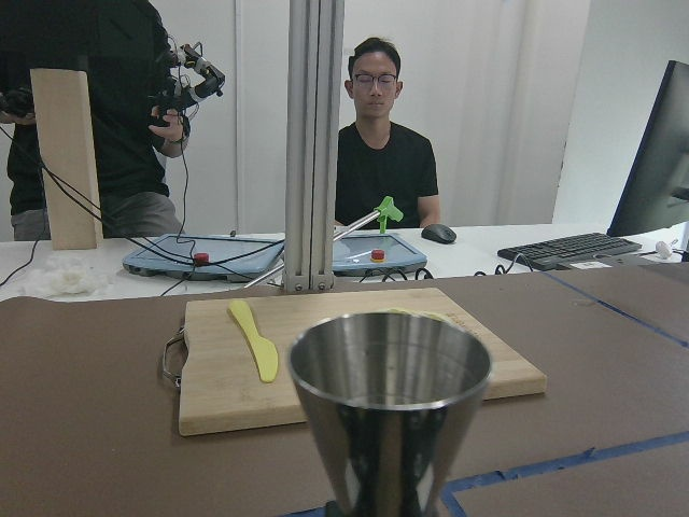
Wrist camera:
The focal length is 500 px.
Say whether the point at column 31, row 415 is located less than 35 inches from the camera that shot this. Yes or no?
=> yes
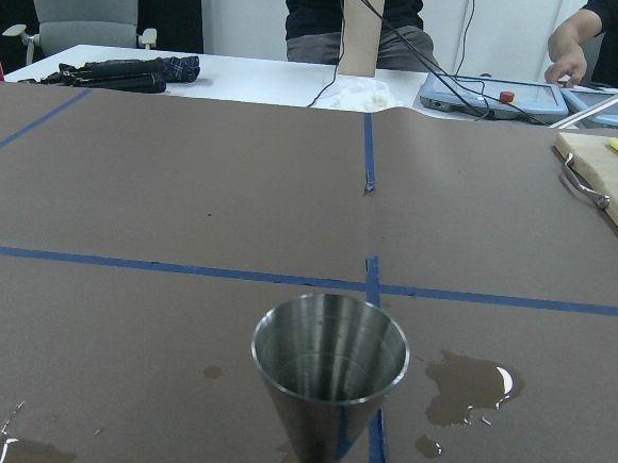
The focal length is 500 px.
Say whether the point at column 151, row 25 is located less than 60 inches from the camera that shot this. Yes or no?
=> no
